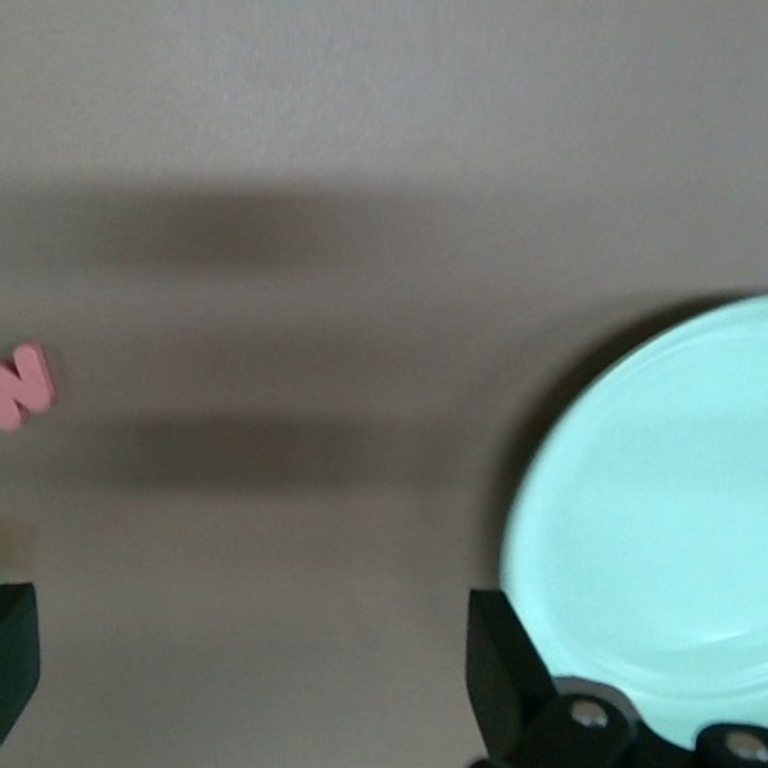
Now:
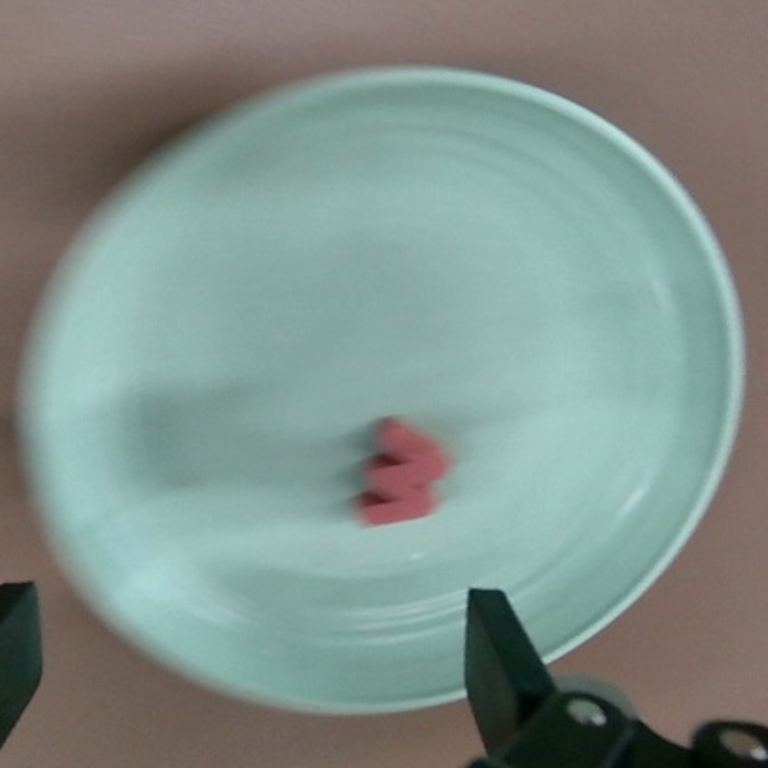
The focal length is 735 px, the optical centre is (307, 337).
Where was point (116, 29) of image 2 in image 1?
[640, 221]
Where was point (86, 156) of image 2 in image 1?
[588, 297]
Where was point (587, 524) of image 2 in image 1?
out of view
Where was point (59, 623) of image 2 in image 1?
[424, 635]
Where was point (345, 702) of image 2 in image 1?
hidden
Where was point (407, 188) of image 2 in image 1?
out of view
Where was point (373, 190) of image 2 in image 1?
out of view
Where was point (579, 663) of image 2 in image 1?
out of view
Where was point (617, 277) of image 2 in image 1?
out of view
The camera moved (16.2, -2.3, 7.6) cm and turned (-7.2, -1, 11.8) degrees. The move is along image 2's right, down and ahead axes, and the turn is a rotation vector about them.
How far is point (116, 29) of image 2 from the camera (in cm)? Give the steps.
In image 1: (640, 221)
Lens distortion: small
With the camera's turn undone = (640, 221) rotated by (7.2, 1, -11.8) degrees = (625, 52)
Shift in x = 625 - 116 = 509 px
Pixels from centre = 625 - 307 = 318 px
Depth = (focal length × move right - pixels from centre × move ahead) / shift = (735 × 16.2 - 318 × 7.6) / 509 = (11907 - 2416.8) / 509 = 9490.2 / 509 = 18.6 cm
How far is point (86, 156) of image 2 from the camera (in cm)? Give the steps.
In image 1: (588, 297)
Lens distortion: small
With the camera's turn undone = (588, 297) rotated by (7.2, 1, -11.8) degrees = (584, 143)
Shift in x = 584 - 86 = 498 px
Pixels from centre = 584 - 307 = 277 px
Depth = (focal length × move right - pixels from centre × move ahead) / shift = (735 × 16.2 - 277 × 7.6) / 498 = (11907 - 2105.2) / 498 = 9801.8 / 498 = 19.7 cm
